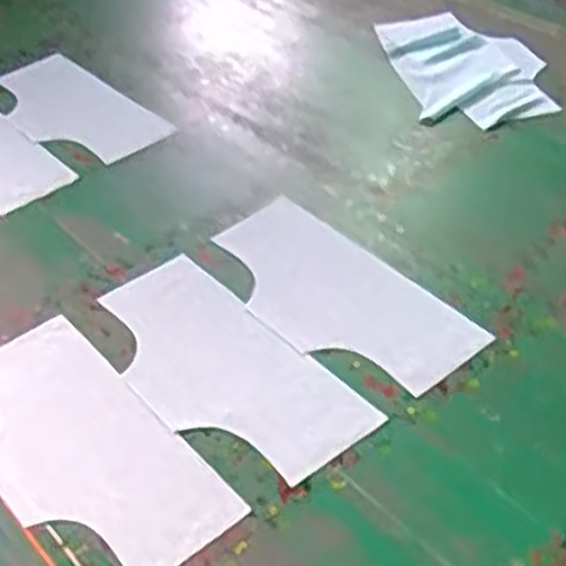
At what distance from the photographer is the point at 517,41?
1.311 metres

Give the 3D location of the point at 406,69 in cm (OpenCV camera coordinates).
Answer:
(17.4, -30.2, 128.1)

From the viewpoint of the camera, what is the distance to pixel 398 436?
2.532 feet

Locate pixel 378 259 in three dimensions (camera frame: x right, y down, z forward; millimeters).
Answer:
(100, -25, 945)

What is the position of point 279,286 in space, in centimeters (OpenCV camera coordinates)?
(-0.4, 0.4, 92.2)

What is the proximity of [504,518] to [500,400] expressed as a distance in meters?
0.124

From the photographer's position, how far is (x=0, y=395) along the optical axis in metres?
0.806

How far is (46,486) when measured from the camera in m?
0.720

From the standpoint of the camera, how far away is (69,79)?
1249mm

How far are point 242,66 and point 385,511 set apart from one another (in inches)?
30.62

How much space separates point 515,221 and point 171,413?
0.452m

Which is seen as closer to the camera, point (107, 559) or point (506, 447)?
point (107, 559)

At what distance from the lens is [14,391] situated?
31.79 inches

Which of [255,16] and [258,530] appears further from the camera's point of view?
[255,16]

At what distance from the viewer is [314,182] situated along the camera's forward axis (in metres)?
1.077

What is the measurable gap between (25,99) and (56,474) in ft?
2.241

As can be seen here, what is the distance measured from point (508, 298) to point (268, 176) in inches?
13.74

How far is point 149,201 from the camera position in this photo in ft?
3.490

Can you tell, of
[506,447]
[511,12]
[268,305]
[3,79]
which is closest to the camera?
[506,447]

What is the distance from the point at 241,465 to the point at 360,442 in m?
0.104

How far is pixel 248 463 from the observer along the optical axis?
2.486ft

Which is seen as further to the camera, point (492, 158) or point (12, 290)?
point (492, 158)

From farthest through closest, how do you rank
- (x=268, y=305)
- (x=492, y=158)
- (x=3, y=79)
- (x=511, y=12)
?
1. (x=511, y=12)
2. (x=3, y=79)
3. (x=492, y=158)
4. (x=268, y=305)
